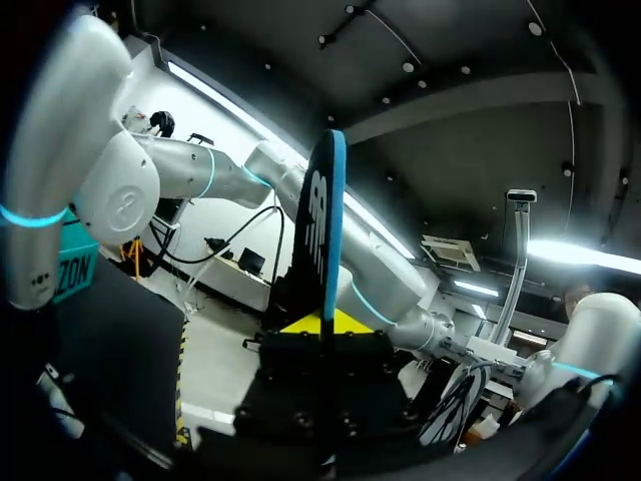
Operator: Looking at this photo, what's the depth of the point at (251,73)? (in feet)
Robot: about 8 feet
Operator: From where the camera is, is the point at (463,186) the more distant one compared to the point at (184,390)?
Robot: yes
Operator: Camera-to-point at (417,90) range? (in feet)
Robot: about 5 feet
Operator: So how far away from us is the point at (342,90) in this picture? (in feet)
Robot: about 8 feet
